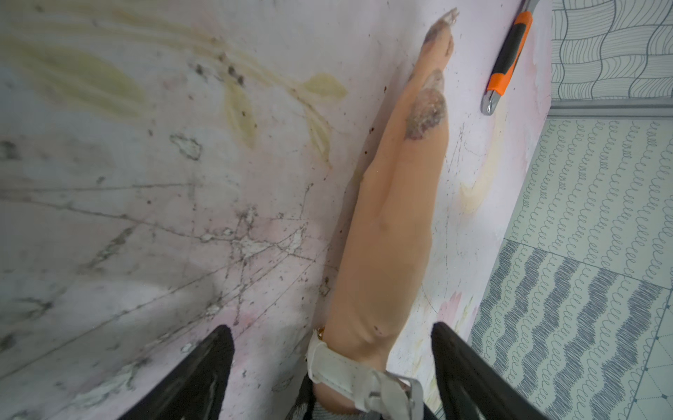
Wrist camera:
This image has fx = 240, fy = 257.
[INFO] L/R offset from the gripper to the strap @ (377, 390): Right: 2.0 cm.
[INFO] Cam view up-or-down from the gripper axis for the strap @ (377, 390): Down.
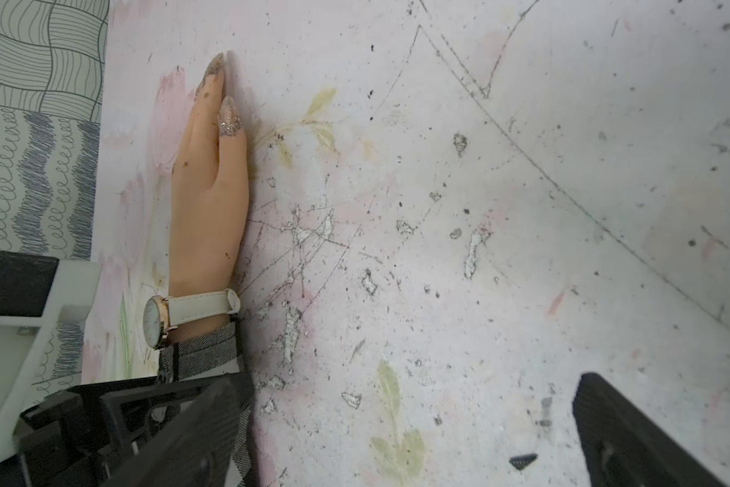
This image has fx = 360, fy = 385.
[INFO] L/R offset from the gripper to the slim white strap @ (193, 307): Left: 14.3 cm.
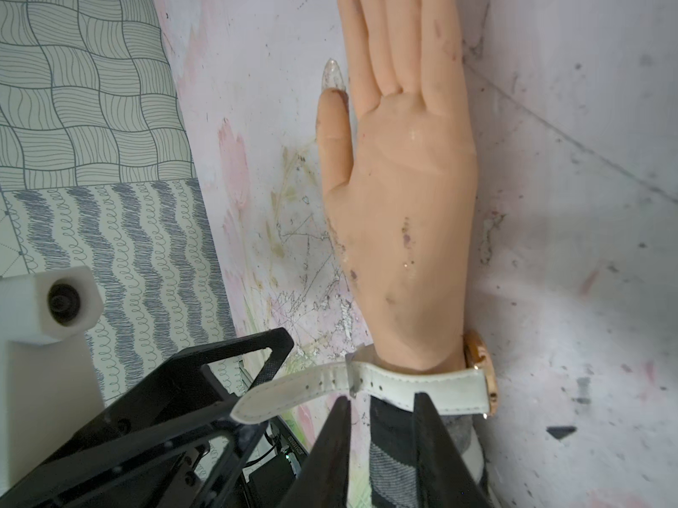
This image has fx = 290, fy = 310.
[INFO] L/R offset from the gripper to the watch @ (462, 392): Right: 3.3 cm.
